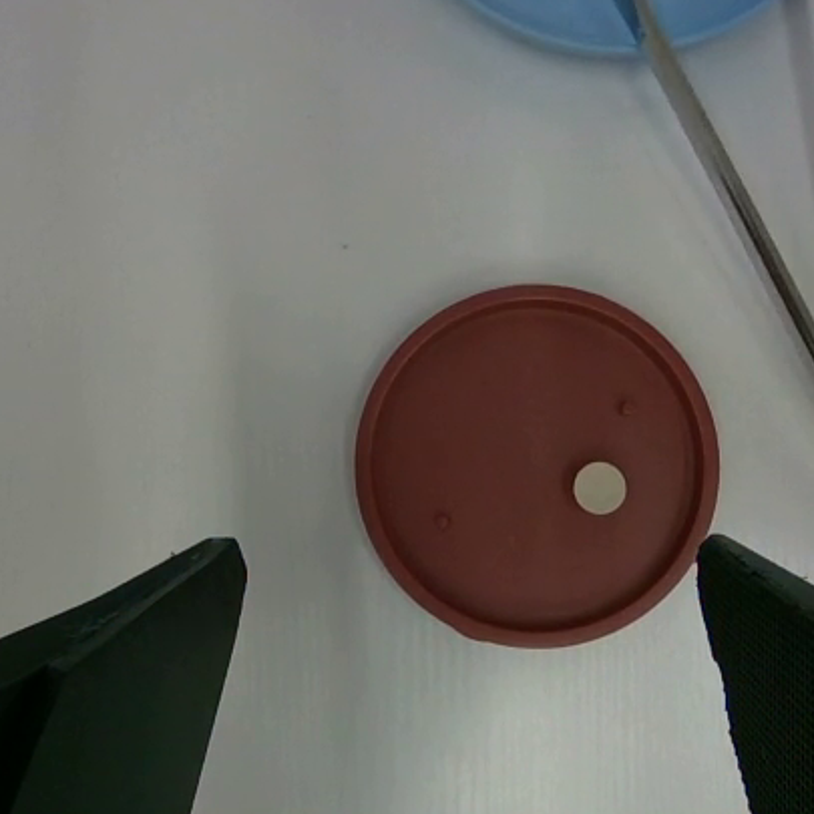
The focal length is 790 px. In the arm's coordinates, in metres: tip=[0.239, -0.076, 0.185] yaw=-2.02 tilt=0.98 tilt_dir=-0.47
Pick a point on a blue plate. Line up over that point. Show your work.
Blue plate: pixel (561, 11)
Spot straight below the gripper: (454, 550)
Error right in the image ≈ 0.047 m
Error up in the image ≈ 0.229 m
Image right, in the arm's axes = (cos(yaw), sin(yaw)) = (cos(-2.02), sin(-2.02)) = (-0.434, -0.901)
Image up, in the arm's axes = (-sin(yaw), cos(yaw)) = (0.901, -0.434)
Move = error right × image right + error up × image up = 0.047 × (-0.434, -0.901) + 0.229 × (0.901, -0.434) = (0.186, -0.142) m
Goal = tip + move = (0.239, -0.076) + (0.186, -0.142) = (0.425, -0.218) m
Length of the move = √(0.186² + (-0.142)²) = 0.234 m
Lined up before moving (within 0.02 m)? 0.234 ≥ 0.02, so no
